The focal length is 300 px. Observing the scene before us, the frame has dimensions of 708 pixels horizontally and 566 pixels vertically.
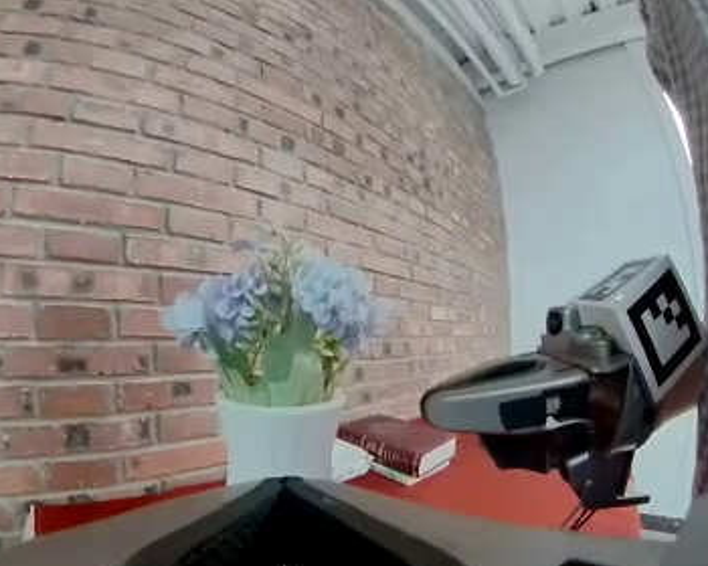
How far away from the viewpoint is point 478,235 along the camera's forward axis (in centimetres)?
149.7

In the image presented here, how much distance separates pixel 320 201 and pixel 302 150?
12.6 centimetres

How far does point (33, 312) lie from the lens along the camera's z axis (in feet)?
0.890

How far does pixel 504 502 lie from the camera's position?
420mm

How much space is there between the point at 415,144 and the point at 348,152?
16.29 inches

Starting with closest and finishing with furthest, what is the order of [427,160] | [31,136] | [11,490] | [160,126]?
[11,490]
[31,136]
[160,126]
[427,160]

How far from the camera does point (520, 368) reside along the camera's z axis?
0.226 meters

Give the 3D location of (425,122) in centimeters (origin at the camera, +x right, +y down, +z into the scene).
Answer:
(30.8, -65.2, 123.5)

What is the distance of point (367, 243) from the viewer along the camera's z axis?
0.831m

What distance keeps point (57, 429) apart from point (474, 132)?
2.114 meters

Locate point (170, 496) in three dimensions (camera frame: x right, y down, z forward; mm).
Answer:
(-283, 346, 358)

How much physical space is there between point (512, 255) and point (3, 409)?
7.380 feet

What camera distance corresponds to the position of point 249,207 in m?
0.571

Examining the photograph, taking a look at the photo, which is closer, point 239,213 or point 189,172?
point 189,172

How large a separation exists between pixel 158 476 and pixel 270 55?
93.8cm

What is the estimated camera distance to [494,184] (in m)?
1.853

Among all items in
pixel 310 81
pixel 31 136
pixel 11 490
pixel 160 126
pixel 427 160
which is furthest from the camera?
pixel 427 160

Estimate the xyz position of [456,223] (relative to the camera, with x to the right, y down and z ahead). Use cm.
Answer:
(42.3, -24.8, 129.8)

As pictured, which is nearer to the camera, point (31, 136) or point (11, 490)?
point (11, 490)

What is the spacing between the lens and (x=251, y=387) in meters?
0.143

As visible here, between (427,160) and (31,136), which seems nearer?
(31,136)

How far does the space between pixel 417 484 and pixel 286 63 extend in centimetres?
98.0

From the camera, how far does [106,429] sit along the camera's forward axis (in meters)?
0.318
